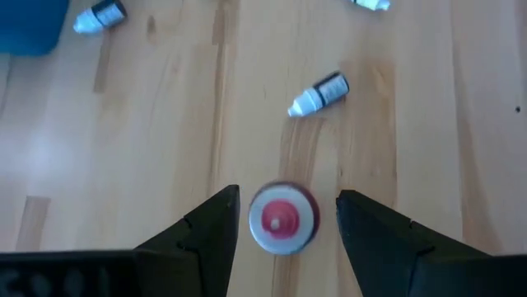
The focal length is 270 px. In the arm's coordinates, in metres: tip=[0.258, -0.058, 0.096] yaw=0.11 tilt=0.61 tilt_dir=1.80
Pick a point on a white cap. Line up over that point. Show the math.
White cap: pixel (282, 216)
Spot straight below the gripper: (290, 197)
Offset right in the image: about -0.003 m
Offset up in the image: about -0.008 m
Image right, in the arm's axes = (cos(yaw), sin(yaw)) = (cos(0.11), sin(0.11)) = (0.994, 0.110)
Image up, in the arm's axes = (-sin(yaw), cos(yaw)) = (-0.110, 0.994)
Move = offset right * image right + offset up * image up = -0.003 * (0.994, 0.110) + (-0.008) * (-0.110, 0.994) = (-0.002, -0.008) m
Target = tip + move = (0.258, -0.058) + (-0.002, -0.008) = (0.256, -0.066) m
Distance to move = sqrt((-0.002)^2 + (-0.008)^2) = 0.008 m
Lined up to begin with (within 0.02 m)? 0.008 < 0.02, so yes
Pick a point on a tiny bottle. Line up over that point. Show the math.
Tiny bottle: pixel (319, 93)
Spot straight below the gripper: (290, 197)
Offset right in the image: about 0.024 m
Offset up in the image: about 0.081 m
Image right, in the arm's axes = (cos(yaw), sin(yaw)) = (cos(0.11), sin(0.11)) = (0.994, 0.110)
Image up, in the arm's axes = (-sin(yaw), cos(yaw)) = (-0.110, 0.994)
Move = offset right * image right + offset up * image up = 0.024 * (0.994, 0.110) + 0.081 * (-0.110, 0.994) = (0.015, 0.083) m
Target = tip + move = (0.258, -0.058) + (0.015, 0.083) = (0.273, 0.025) m
Distance to move = sqrt(0.015^2 + 0.083^2) = 0.084 m
Lined up to begin with (within 0.02 m)? 0.084 >= 0.02, so no
